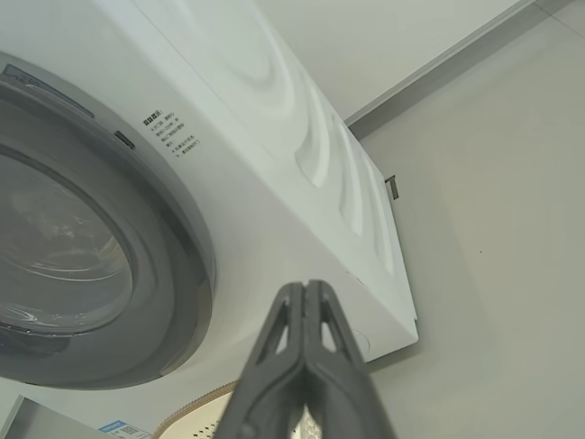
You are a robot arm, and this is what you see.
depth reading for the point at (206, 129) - 41.3 cm
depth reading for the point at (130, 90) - 39.1 cm
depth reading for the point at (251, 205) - 46.4 cm
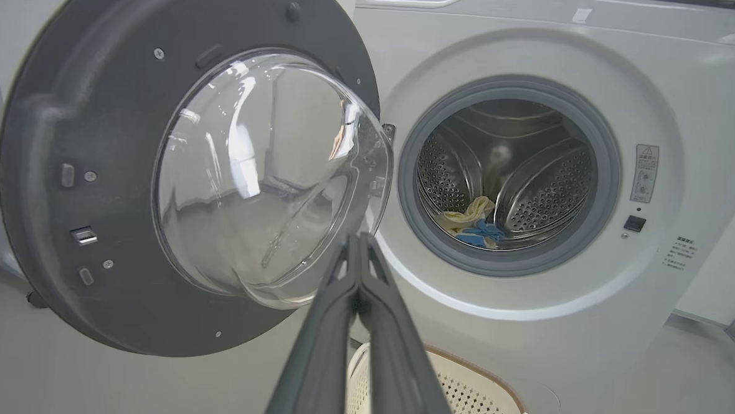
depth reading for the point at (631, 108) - 40.2 cm
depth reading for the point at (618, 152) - 42.8 cm
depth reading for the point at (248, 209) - 30.4 cm
